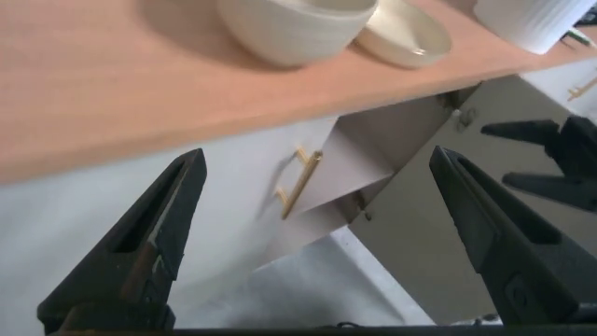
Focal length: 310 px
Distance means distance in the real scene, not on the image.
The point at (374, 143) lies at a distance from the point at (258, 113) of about 0.650 metres.
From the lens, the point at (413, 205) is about 0.779 metres away.
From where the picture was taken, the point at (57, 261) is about 0.256 metres away.
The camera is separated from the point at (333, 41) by 0.232 metres.
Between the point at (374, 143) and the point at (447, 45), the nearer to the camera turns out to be the point at (447, 45).
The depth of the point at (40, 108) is 0.166 metres.
